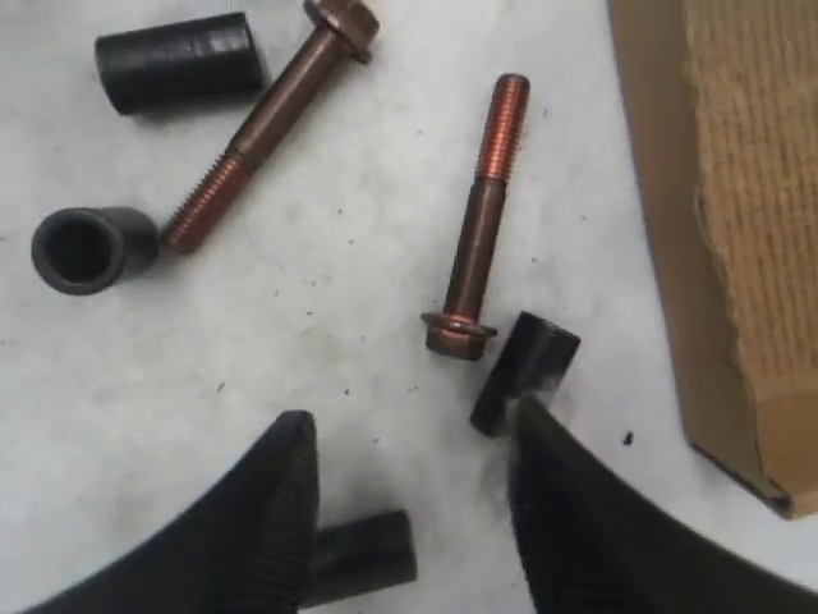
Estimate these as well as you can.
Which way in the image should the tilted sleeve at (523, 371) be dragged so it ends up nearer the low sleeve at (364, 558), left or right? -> left
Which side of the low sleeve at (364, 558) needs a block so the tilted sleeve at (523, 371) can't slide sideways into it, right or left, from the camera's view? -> right
